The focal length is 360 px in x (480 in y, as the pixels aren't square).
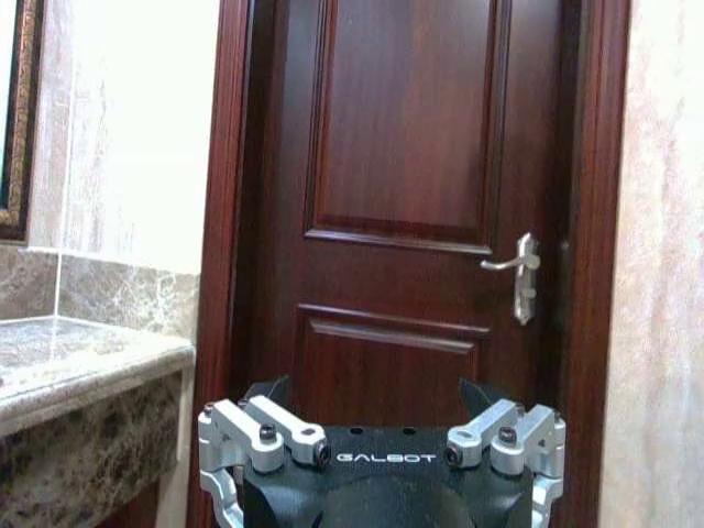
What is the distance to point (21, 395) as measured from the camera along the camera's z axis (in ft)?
1.435

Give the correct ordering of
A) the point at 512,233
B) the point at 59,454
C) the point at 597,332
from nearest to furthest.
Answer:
the point at 59,454, the point at 597,332, the point at 512,233

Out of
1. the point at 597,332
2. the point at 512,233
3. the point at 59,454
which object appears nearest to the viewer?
the point at 59,454

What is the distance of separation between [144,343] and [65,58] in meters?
0.557

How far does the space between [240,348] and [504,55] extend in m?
0.765

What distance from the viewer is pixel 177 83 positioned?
81.1 cm

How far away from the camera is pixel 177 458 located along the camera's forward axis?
0.770 meters

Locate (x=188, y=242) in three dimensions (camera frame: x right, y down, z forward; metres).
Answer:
(-0.371, -0.043, 0.787)

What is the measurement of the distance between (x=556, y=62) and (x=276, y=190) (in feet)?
2.163

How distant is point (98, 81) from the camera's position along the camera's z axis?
83.9 cm

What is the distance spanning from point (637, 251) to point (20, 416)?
956 millimetres

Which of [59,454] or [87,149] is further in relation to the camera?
[87,149]

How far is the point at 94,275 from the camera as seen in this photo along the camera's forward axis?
0.802 metres

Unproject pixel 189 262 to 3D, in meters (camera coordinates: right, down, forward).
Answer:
(-0.367, -0.010, 0.782)

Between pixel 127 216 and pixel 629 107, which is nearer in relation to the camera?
pixel 629 107

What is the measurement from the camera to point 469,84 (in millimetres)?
804

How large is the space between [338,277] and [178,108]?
0.461 m

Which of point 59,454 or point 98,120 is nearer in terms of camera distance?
point 59,454

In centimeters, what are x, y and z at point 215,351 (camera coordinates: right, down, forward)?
(-29.9, 13.0, 75.2)

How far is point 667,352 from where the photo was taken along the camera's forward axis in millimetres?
642

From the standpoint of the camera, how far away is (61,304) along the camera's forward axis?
2.655 ft

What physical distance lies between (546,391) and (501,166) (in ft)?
1.195

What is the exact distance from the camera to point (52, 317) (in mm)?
803
